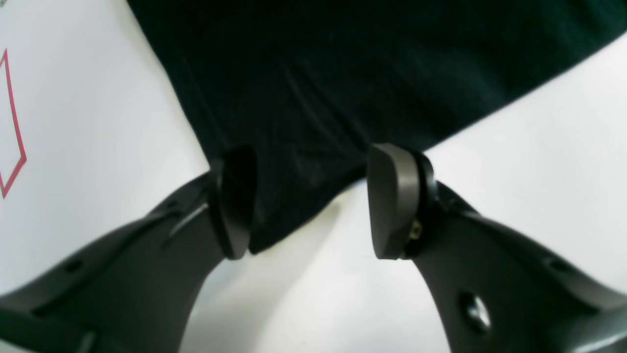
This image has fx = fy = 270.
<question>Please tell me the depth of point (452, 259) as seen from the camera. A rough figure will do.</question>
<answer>7 cm from the camera.</answer>
